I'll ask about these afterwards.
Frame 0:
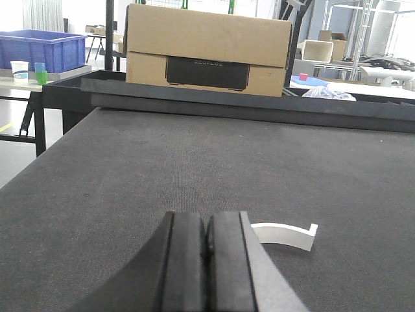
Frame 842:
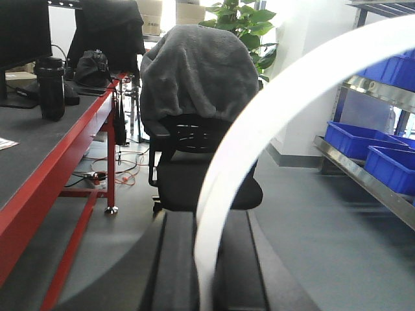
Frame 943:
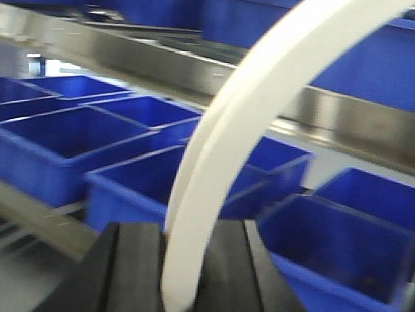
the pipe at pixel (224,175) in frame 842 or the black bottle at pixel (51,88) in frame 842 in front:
the pipe
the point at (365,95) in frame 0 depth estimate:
192 cm
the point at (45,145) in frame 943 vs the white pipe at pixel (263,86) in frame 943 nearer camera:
the white pipe at pixel (263,86) in frame 943
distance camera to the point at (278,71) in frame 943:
8 cm
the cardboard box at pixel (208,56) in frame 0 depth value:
91 cm
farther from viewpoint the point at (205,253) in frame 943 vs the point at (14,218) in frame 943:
the point at (14,218) in frame 943
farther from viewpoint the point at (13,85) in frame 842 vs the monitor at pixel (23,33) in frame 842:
the point at (13,85) in frame 842
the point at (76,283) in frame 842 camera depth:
142 cm
